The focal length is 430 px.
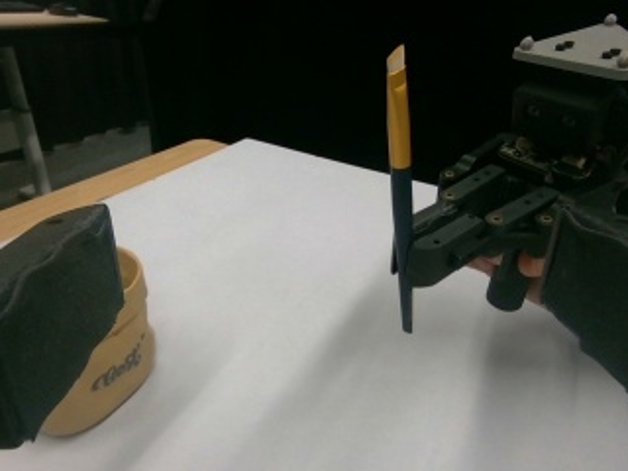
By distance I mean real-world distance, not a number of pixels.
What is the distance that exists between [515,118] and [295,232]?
0.249 metres

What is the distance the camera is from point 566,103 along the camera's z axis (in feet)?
0.689

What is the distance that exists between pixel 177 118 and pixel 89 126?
1.128 meters

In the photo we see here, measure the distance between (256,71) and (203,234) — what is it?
873 mm

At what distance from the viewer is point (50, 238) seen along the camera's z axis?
65 mm

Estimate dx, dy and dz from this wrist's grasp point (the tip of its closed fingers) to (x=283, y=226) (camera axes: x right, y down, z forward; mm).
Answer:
(-34, -5, 343)

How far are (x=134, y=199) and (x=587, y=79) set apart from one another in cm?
43.0

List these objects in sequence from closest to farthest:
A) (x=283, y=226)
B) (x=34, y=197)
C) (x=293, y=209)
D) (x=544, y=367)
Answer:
(x=544, y=367)
(x=283, y=226)
(x=293, y=209)
(x=34, y=197)

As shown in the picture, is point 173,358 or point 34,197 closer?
point 173,358

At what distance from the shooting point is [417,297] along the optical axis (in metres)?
0.365

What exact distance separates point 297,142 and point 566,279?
1.116 metres

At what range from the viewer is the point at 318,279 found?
375 millimetres

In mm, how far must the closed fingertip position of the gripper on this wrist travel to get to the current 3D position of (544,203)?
152

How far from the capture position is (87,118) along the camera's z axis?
2.254 meters

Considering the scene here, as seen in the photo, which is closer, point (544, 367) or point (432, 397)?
point (432, 397)

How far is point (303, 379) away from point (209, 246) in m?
0.179

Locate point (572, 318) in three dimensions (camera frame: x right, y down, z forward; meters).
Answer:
(0.049, 0.016, 0.083)

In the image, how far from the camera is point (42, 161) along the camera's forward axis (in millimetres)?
1629

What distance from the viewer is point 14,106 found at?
1501 millimetres

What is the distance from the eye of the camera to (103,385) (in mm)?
226

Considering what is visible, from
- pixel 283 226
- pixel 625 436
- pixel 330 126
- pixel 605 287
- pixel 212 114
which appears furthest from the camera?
pixel 212 114

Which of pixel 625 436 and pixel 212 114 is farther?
pixel 212 114

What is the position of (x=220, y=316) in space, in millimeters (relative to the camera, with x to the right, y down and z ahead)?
(-72, 62, 324)

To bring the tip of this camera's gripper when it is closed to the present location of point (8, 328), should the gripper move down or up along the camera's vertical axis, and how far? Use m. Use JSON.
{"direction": "down", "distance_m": 0.017}

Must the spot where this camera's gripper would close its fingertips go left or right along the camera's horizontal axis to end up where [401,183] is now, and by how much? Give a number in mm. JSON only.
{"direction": "right", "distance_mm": 32}

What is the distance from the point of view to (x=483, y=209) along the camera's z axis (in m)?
0.238

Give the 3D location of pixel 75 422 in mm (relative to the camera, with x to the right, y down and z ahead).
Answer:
(-129, 102, 225)
